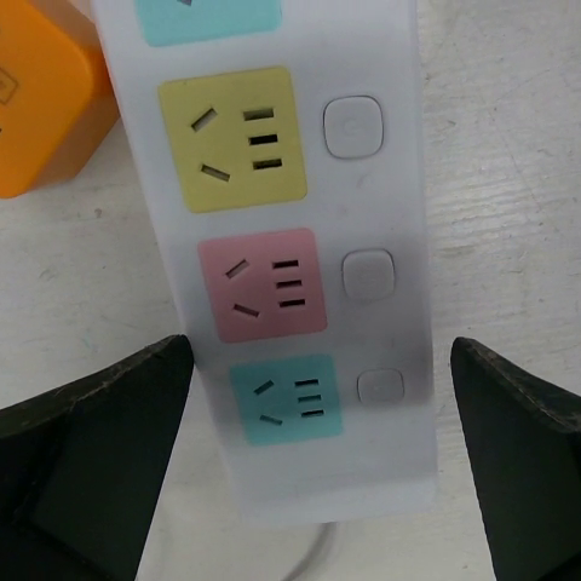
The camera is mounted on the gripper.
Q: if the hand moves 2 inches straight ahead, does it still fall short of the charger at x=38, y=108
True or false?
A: false
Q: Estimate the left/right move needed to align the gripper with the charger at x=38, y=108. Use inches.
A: It's 2.8 inches to the left.
